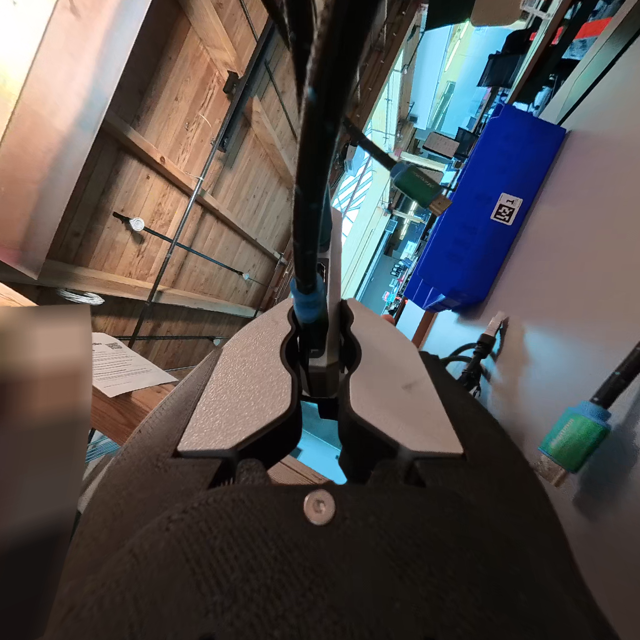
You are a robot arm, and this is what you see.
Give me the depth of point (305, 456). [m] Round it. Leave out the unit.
4.78
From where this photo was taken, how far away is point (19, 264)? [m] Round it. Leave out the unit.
1.27
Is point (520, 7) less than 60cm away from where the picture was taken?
No.
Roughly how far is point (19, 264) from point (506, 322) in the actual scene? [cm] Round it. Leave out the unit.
192
